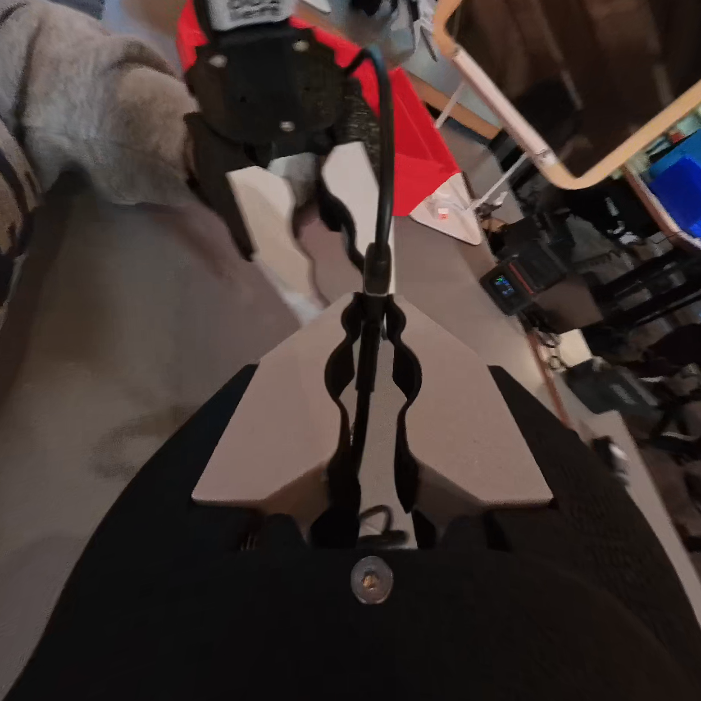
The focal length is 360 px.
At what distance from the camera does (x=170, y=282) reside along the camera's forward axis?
1.030 feet

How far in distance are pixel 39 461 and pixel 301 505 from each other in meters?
0.237

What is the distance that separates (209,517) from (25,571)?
0.222 m

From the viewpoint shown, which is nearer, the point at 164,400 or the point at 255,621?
the point at 255,621

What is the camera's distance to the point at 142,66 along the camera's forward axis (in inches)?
10.30

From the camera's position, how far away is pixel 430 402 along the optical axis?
84 millimetres

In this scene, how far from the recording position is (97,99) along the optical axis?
0.834 ft

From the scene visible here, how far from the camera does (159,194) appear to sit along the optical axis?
11.51 inches

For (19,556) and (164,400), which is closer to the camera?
(19,556)

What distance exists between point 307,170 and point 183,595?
0.190m

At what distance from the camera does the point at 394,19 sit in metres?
0.716

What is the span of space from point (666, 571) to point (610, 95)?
1.915ft

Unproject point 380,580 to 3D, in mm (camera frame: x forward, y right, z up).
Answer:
(54, 4, -33)

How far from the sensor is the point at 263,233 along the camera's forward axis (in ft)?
0.562

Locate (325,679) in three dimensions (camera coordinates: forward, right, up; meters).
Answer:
(0.044, -0.003, -0.037)

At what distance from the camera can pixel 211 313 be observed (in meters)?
0.319

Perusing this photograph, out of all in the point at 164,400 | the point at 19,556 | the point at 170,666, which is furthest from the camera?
the point at 164,400

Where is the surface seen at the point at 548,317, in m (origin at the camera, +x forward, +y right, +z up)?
(0.605, 0.346, 0.059)

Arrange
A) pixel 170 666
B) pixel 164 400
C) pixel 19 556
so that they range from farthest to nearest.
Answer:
pixel 164 400, pixel 19 556, pixel 170 666

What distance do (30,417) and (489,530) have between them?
10.95 inches

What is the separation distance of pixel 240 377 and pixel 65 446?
0.210 metres

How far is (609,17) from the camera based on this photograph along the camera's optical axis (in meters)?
0.395
